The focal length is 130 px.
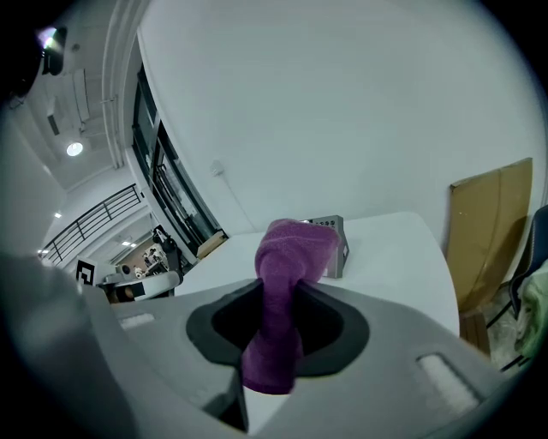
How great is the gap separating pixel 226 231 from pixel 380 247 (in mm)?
1088

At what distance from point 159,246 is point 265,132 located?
4.557 meters

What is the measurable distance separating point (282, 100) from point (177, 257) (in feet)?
5.059

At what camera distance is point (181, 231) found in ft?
9.676

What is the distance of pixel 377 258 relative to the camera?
229 mm

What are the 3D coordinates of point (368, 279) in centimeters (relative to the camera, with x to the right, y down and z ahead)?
(17.8, 11.9, 20.1)

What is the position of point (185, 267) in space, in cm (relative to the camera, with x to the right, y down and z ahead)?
(-272.2, 153.8, 332.9)

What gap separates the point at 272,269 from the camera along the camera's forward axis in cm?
9.7

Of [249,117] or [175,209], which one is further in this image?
[175,209]

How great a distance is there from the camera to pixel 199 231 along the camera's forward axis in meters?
2.458

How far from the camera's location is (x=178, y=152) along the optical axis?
2.976 feet

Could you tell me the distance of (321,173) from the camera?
0.504m

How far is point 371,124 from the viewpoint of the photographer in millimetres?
325

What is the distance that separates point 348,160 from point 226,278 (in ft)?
2.197

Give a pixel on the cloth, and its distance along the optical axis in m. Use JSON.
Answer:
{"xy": [286, 282], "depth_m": 0.093}

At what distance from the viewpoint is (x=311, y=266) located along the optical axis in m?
0.101

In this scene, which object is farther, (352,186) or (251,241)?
(251,241)

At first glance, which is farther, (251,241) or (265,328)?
(251,241)
